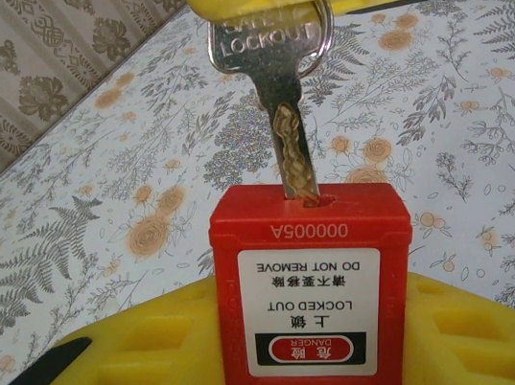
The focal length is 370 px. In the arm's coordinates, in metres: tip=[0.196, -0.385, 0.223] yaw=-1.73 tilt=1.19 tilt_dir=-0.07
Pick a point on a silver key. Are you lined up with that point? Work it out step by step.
Silver key: at (281, 89)
Where the gripper would land, going straight down: (310, 293)
Offset right in the image ~ 0.004 m
Offset up in the image ~ 0.023 m
Image right, in the arm's axes = (cos(yaw), sin(yaw)) = (cos(-1.73), sin(-1.73)) = (-0.159, -0.987)
Image up, in the arm's axes = (-sin(yaw), cos(yaw)) = (0.987, -0.159)
Move = offset right * image right + offset up * image up = 0.004 * (-0.159, -0.987) + 0.023 * (0.987, -0.159) = (0.022, -0.008) m
New position = tip + move = (0.196, -0.385) + (0.022, -0.008) = (0.218, -0.393) m
Length of the move = sqrt(0.022**2 + (-0.008)**2) = 0.023 m
Lined up (within 0.02 m)? 0.023 >= 0.02, so no
